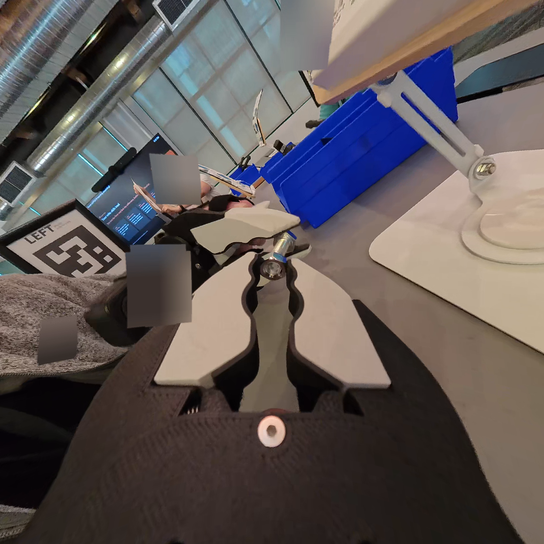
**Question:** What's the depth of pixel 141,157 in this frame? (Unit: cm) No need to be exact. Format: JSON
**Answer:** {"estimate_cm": 346}

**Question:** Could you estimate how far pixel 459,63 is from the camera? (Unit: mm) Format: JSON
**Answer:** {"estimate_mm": 506}

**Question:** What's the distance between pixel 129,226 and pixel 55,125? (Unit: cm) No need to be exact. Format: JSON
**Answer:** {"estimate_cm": 174}

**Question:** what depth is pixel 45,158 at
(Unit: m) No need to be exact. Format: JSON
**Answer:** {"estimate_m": 3.58}

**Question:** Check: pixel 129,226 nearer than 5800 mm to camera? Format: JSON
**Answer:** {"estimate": true}

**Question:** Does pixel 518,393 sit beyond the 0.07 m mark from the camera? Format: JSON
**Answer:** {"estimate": true}

